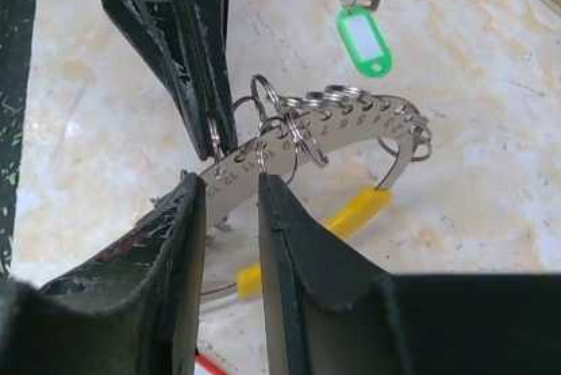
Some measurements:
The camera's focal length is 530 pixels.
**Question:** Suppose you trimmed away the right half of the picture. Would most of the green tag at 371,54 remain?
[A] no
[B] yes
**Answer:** A

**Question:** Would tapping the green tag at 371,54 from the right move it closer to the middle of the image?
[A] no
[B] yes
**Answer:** B

